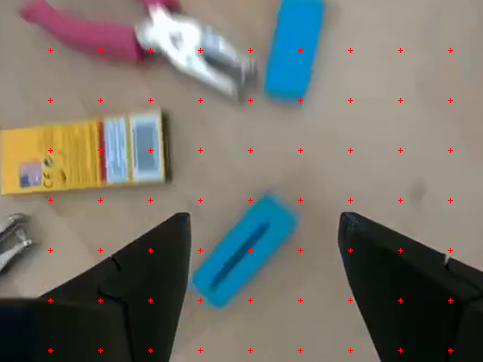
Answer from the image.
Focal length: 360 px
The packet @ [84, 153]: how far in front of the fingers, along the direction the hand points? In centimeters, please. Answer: 8.6
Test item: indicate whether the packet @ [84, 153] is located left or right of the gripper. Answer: left
